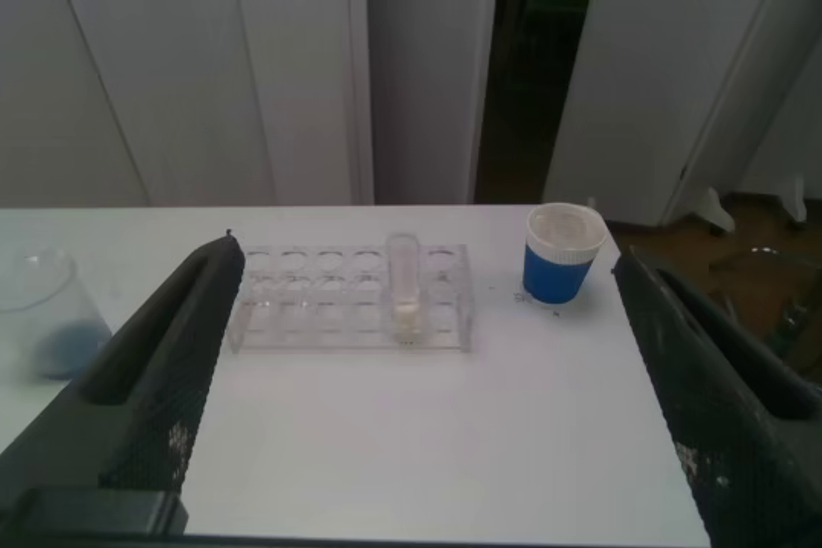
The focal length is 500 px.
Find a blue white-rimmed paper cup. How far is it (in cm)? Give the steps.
Location: (566, 226)
Edge pixels: (561, 302), (569, 203)
Apparent size = sqrt((569 - 561)^2 + (302 - 203)^2) = 99 px
Physical size ≈ 10.1 cm
Depth = focal length * physical size / apparent size = 500 * 10.1 / 99 = 51.0 cm
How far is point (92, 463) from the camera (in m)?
0.066
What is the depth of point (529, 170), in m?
2.003
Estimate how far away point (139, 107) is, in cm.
131.6
